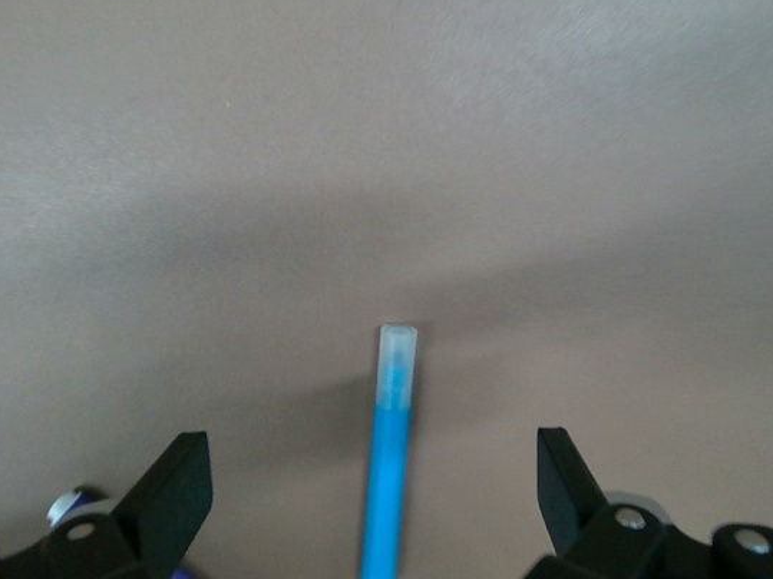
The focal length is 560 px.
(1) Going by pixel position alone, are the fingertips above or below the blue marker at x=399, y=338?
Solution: below
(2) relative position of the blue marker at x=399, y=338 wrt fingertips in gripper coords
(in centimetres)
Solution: 0.7 cm right; 0.7 cm up; 7.8 cm forward
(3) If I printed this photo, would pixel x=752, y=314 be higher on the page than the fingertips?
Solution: yes
